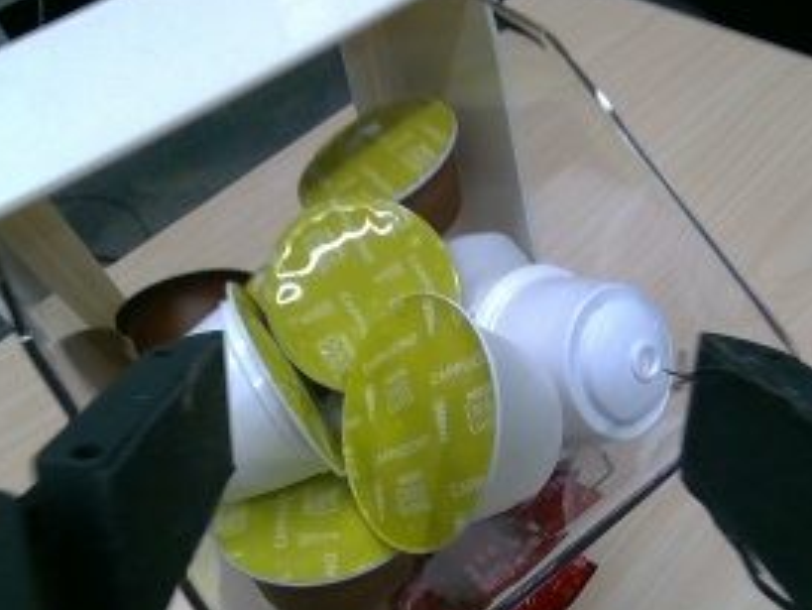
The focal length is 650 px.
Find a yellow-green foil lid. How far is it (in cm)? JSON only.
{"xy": [420, 403], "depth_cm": 13.2}
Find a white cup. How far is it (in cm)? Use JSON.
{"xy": [587, 325], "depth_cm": 14.8}
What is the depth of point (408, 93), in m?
0.208
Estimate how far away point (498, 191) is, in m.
0.201
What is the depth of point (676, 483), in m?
0.322
